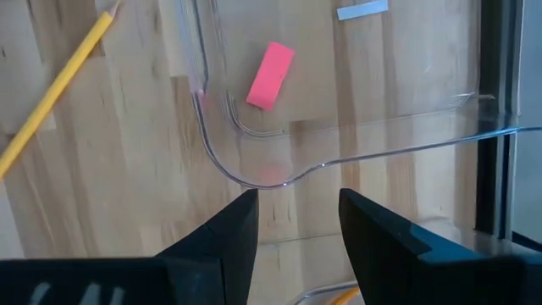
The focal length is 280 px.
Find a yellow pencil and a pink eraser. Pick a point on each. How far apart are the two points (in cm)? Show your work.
Yellow pencil: pixel (44, 107), depth ≈ 20.2 cm
Pink eraser: pixel (273, 67), depth ≈ 22.0 cm
Difference across the image ≈ 17.4 cm
Depth difference = 22.0 − 20.2 = 1.8 cm
Distance = √(difference across the image² + depth difference²) = √(17.4² + 1.8²) = 17.5 cm
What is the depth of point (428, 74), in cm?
25.2
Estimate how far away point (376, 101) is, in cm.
24.8
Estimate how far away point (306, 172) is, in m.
0.25
